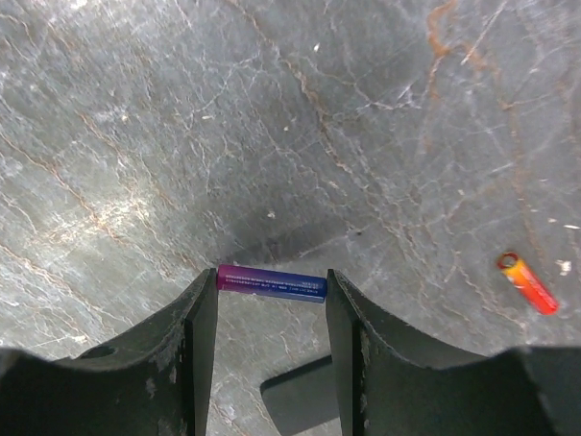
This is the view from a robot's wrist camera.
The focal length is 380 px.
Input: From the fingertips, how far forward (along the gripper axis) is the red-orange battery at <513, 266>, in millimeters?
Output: 14 millimeters
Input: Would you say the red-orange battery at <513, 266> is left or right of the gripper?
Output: Right
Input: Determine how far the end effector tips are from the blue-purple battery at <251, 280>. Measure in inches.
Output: 0.3 inches
